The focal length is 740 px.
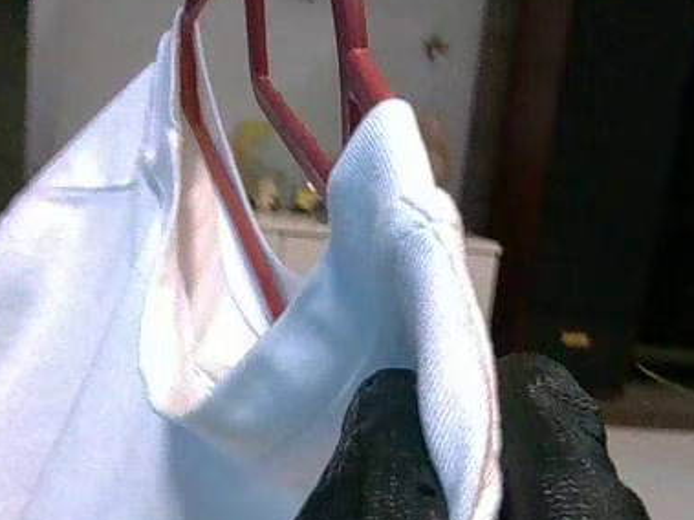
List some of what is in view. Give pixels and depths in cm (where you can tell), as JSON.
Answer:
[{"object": "red hanger", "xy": [259, 0]}, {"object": "fabric", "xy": [427, 237], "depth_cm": 7.6}]

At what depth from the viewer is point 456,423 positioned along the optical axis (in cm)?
6.7

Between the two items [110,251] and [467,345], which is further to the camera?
[110,251]

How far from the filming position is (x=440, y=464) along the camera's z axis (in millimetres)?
66

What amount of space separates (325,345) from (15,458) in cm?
18.7

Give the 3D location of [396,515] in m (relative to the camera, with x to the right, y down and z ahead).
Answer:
(0.004, 0.022, 0.061)

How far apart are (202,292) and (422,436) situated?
15.1 cm

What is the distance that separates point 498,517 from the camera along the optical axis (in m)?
0.065

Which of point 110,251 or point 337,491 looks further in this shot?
point 110,251

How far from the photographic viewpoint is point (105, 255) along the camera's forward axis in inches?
10.13

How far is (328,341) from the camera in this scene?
0.101m

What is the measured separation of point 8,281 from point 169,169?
76mm

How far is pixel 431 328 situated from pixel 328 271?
0.026 m

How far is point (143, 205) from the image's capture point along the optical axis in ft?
0.818

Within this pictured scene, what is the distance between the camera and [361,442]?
0.227 feet

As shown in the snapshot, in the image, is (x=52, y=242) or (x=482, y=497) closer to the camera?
(x=482, y=497)

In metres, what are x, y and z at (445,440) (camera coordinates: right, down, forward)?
(0.009, 0.017, 0.067)

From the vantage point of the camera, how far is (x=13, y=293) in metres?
0.264
